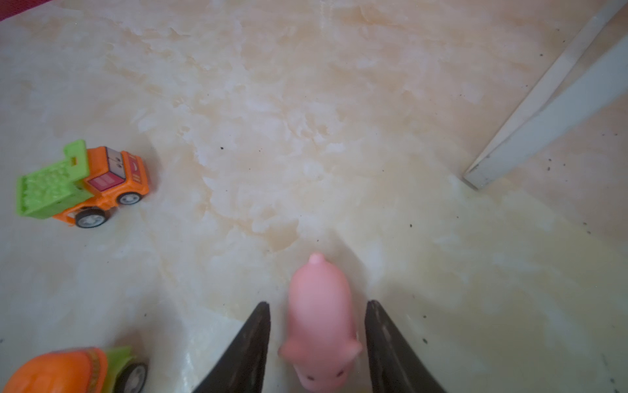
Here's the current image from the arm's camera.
- Suppose a coordinate system puts the dump truck near (x=81, y=183) at a higher x than the little pink pig near (x=319, y=340). Toward which image side, left or right, does x increase?
[1] right [2] left
- [2] left
- Camera's view: is leftward or rightward the way to push the dump truck near (x=81, y=183) so it ends up touching the little pink pig near (x=319, y=340)?
[1] rightward [2] leftward
- [1] rightward
